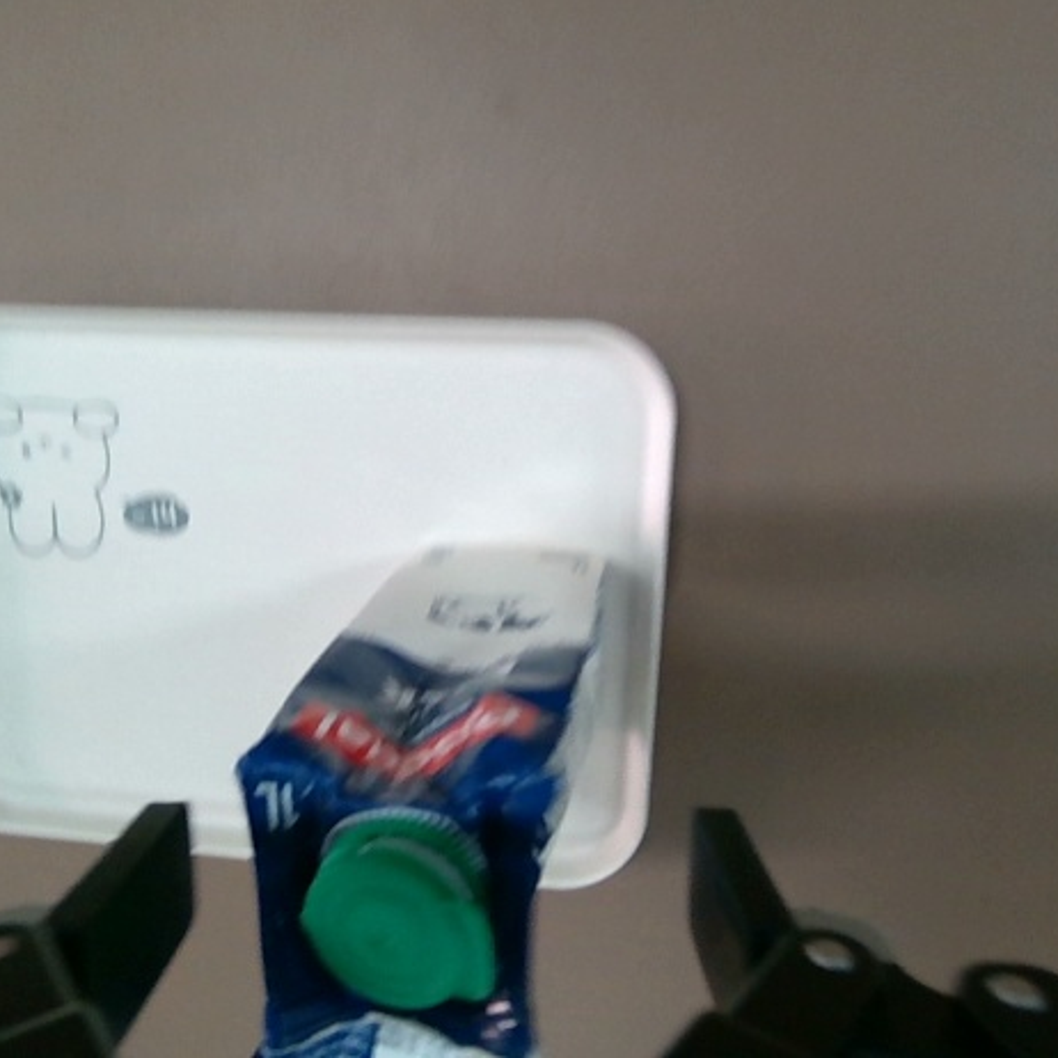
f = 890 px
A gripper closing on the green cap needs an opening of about 3.5 cm.
